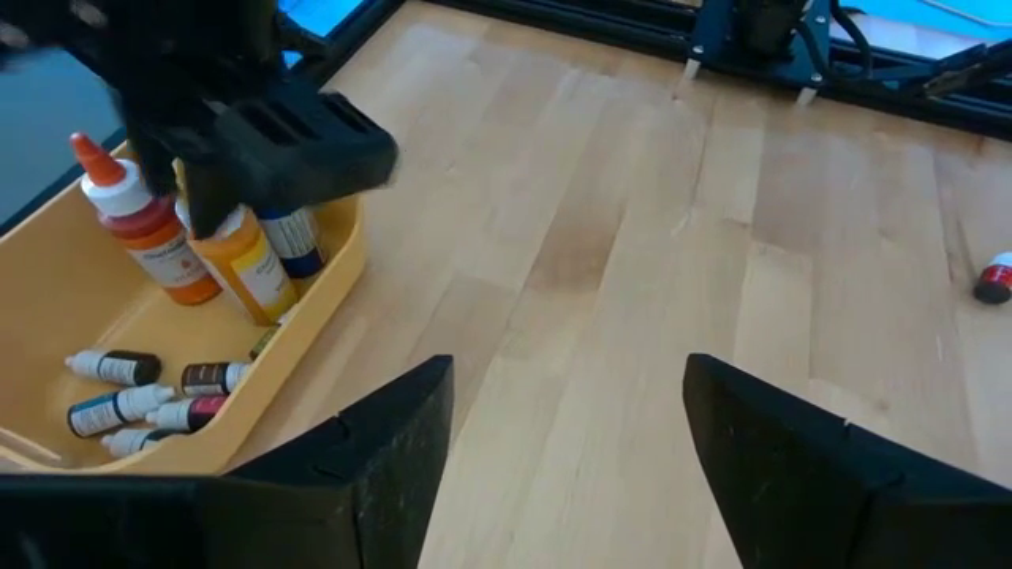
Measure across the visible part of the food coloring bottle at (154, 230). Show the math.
Physical size: about 11.2 cm
Edge pixels: (71, 140), (214, 295)
Size in the image = sqrt((214 - 71)^2 + (295 - 140)^2) = 211 px
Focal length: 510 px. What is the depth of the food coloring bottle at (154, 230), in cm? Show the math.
Distance = focal length * physical size / size in the image = 510 * 11.2 / 211 = 27.1 cm
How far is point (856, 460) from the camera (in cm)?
6.3
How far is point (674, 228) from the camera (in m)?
0.380
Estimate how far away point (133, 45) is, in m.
0.174
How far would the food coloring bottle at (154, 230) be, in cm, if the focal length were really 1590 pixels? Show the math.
Distance = focal length * physical size / size in the image = 1590 * 11.2 / 211 = 84.4 cm
